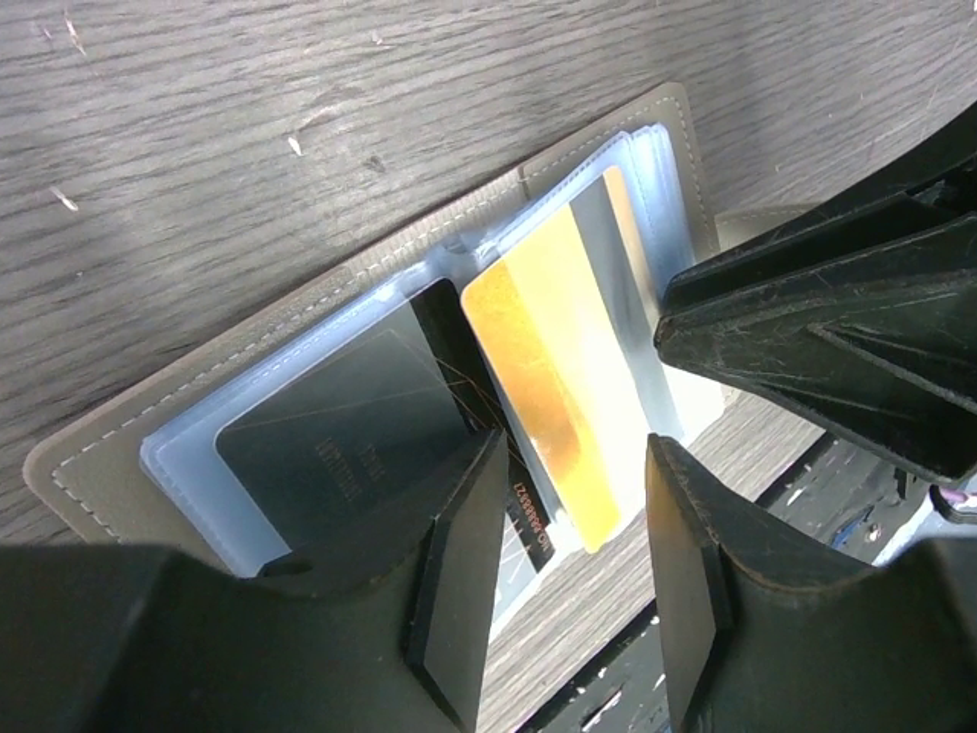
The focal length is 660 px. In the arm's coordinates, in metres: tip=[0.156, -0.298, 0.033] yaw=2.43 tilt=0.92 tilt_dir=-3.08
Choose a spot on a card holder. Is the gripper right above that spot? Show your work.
Card holder: at (83, 472)
Going straight down, the gripper lands at: (538, 435)
Gap right in the image ~ -0.085 m
Gap up in the image ~ 0.013 m (as if seen from straight overhead; perspective puts the point's pixel below the landing spot)
Image right, in the arm's axes = (cos(yaw), sin(yaw)) = (cos(2.43), sin(2.43)) = (-0.757, 0.653)
Image up, in the arm's axes = (-sin(yaw), cos(yaw)) = (-0.653, -0.757)
Move = gap right * image right + gap up * image up = -0.085 * (-0.757, 0.653) + 0.013 * (-0.653, -0.757) = (0.056, -0.065) m
Goal = tip + move = (0.156, -0.298) + (0.056, -0.065) = (0.212, -0.363) m
Length of the move = sqrt(0.056**2 + (-0.065)**2) = 0.086 m
Lined up (within 0.02 m)? 0.086 >= 0.02, so no
